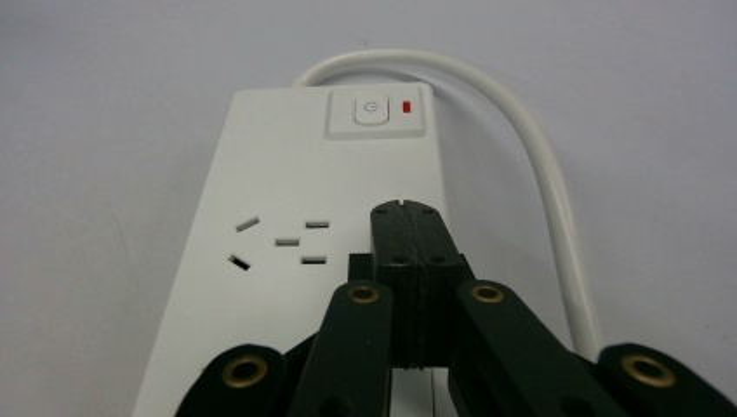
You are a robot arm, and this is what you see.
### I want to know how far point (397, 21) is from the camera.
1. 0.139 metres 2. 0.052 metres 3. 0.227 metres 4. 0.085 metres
3.

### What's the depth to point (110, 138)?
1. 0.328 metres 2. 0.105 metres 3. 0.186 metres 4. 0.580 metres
3.

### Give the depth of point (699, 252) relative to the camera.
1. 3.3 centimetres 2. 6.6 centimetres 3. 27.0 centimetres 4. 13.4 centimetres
4.

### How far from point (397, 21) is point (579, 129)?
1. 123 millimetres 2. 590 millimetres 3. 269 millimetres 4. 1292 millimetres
1.

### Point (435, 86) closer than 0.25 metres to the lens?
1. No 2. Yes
2.

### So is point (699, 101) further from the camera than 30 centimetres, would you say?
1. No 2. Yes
1.

